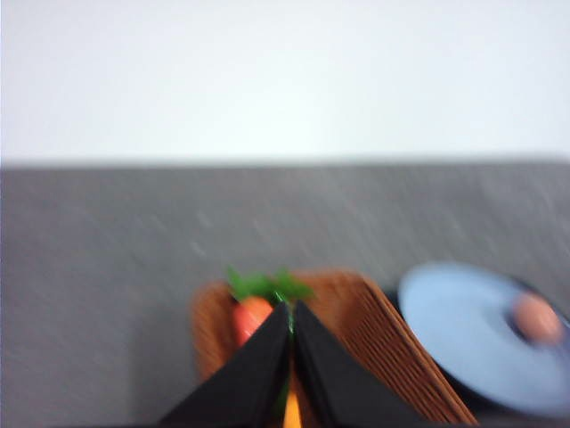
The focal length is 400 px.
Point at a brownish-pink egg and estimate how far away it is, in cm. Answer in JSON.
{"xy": [537, 320], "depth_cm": 47.0}
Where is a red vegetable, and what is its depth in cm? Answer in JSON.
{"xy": [252, 311], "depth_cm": 36.9}
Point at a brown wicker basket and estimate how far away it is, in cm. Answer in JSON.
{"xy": [349, 303], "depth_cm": 44.3}
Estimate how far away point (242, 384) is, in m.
0.080
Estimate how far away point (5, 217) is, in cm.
56.0
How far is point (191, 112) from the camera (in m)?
0.737
